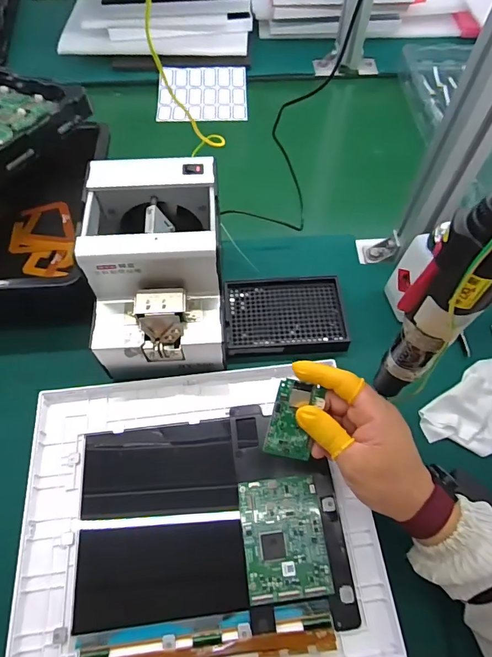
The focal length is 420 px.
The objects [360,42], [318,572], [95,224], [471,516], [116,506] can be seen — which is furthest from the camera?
[360,42]

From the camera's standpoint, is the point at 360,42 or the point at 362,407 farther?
the point at 360,42

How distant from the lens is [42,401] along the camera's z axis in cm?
42.3

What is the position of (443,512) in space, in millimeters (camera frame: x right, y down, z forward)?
(150, 139, 317)

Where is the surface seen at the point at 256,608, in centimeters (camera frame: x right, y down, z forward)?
(0.9, 22.8, 34.1)

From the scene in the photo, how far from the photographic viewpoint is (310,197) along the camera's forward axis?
0.887 m

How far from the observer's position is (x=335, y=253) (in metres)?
0.543

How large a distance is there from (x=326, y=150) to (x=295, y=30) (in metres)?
0.213

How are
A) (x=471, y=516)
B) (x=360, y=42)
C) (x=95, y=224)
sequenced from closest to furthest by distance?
1. (x=471, y=516)
2. (x=95, y=224)
3. (x=360, y=42)

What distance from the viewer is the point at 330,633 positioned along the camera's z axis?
0.330 meters

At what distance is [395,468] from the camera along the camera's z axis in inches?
12.29

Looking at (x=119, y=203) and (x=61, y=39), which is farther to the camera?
(x=61, y=39)

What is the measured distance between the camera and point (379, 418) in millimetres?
319

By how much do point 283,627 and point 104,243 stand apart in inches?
13.94

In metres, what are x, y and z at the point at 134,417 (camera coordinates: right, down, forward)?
(-0.114, 0.090, 0.426)

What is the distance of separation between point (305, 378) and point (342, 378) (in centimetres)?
3.0

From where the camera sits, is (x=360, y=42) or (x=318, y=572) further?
(x=360, y=42)

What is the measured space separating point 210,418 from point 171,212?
0.731ft

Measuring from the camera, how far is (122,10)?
0.701m

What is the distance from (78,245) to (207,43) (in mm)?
556

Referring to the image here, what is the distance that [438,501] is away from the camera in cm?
32.0

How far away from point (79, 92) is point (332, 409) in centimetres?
53.6

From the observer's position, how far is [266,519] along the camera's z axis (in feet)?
1.214
